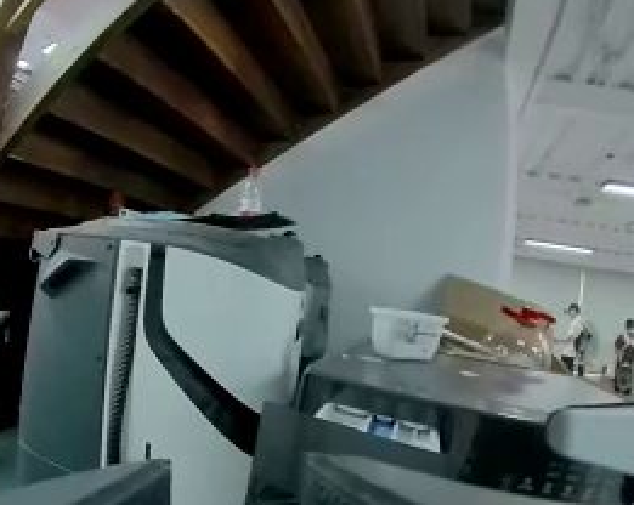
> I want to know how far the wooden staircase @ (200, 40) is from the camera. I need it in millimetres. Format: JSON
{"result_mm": 1176}
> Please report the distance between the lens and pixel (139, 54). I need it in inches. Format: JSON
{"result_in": 45.1}
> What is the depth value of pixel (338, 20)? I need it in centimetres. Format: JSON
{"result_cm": 147.2}
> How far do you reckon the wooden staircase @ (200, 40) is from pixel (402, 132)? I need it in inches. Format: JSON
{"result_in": 45.9}
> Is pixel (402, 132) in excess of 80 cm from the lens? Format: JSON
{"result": true}
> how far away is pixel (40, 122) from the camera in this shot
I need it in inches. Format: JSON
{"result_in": 45.3}
